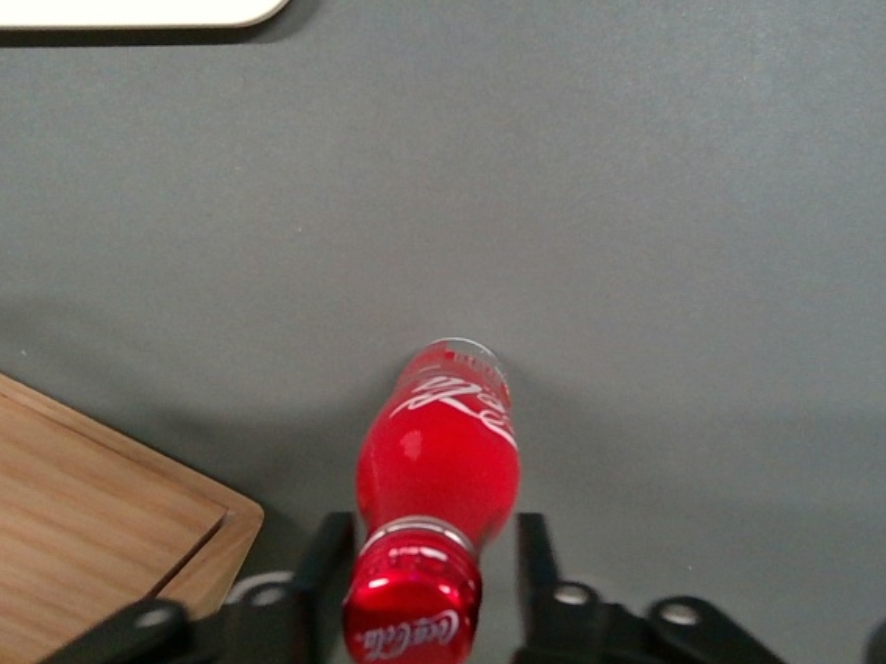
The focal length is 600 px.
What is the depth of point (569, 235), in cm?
28.7
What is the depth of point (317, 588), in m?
0.120
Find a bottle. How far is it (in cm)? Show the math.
Location: (438, 466)
Edge pixels: (359, 498), (500, 526)
Span in the image = √((500 - 359)² + (526 - 498)²) = 144 px
True span ≈ 3.8 cm
Distance from the camera = focal length × true span / span in the image = 600 × 3.8 / 144 = 15.8 cm
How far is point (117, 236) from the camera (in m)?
0.287
